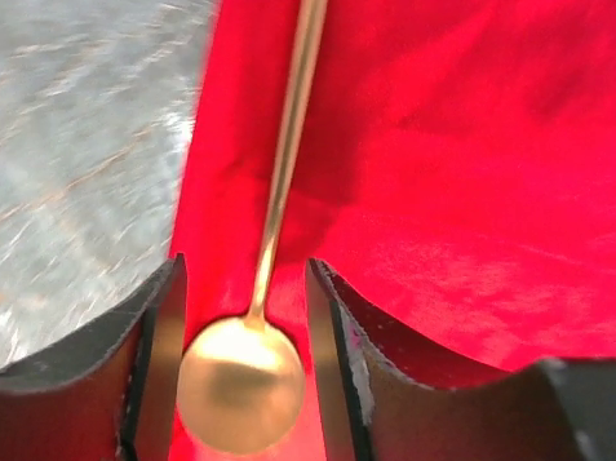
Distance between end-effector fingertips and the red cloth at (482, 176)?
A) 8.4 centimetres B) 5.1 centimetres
A) 8.4 centimetres
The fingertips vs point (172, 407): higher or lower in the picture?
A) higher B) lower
A) higher
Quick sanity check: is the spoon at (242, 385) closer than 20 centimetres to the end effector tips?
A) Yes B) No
A) Yes
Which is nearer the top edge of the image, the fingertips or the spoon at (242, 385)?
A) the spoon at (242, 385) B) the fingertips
B) the fingertips
